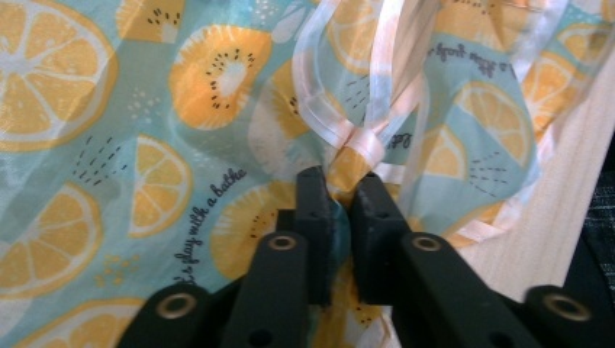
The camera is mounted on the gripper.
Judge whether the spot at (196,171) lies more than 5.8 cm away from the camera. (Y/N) Y.
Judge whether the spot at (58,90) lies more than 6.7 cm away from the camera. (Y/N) Y.
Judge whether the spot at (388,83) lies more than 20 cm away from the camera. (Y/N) N.
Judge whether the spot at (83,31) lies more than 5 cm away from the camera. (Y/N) Y.
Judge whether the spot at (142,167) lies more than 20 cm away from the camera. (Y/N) N.
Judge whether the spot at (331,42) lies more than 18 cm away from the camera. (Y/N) N.
